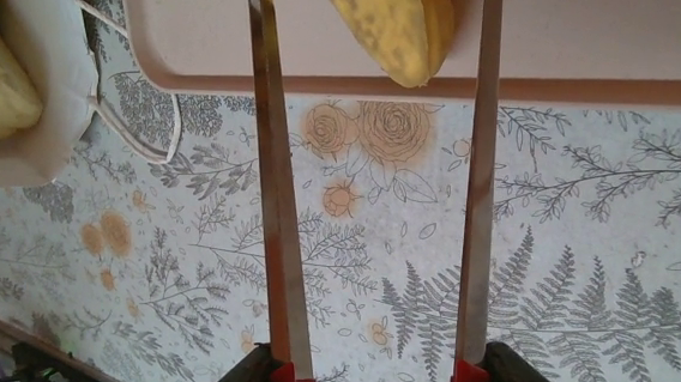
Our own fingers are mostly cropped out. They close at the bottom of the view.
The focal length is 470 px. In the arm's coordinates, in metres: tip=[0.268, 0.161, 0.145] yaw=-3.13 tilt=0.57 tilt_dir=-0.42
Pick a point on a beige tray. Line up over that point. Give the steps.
Beige tray: pixel (628, 11)
Spot straight below the gripper: (380, 366)
Error right in the picture ≈ 0.032 m
Error up in the picture ≈ 0.083 m
Picture right, in the arm's axes = (cos(yaw), sin(yaw)) = (cos(-3.13), sin(-3.13)) = (-1.000, -0.012)
Picture up, in the arm's axes = (-sin(yaw), cos(yaw)) = (0.012, -1.000)
Move = error right · picture right + error up · picture up = 0.032 · (-1.000, -0.012) + 0.083 · (0.012, -1.000) = (-0.031, -0.083) m
Target = tip + move = (0.268, 0.161) + (-0.031, -0.083) = (0.237, 0.078) m
Distance to move = √((-0.031)² + (-0.083)²) = 0.089 m
Lined up before moving (within 0.02 m)? 0.089 ≥ 0.02, so no
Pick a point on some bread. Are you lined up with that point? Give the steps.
Bread: pixel (13, 103)
Spot straight below the gripper: (380, 366)
Error right in the picture ≈ -0.392 m
Error up in the picture ≈ 0.056 m
Picture right, in the arm's axes = (cos(yaw), sin(yaw)) = (cos(-3.13), sin(-3.13)) = (-1.000, -0.012)
Picture up, in the arm's axes = (-sin(yaw), cos(yaw)) = (0.012, -1.000)
Move = error right · picture right + error up · picture up = -0.392 · (-1.000, -0.012) + 0.056 · (0.012, -1.000) = (0.393, -0.051) m
Target = tip + move = (0.268, 0.161) + (0.393, -0.051) = (0.661, 0.110) m
Distance to move = √(0.393² + (-0.051)²) = 0.396 m
Lined up (within 0.02 m)? 0.396 ≥ 0.02, so no
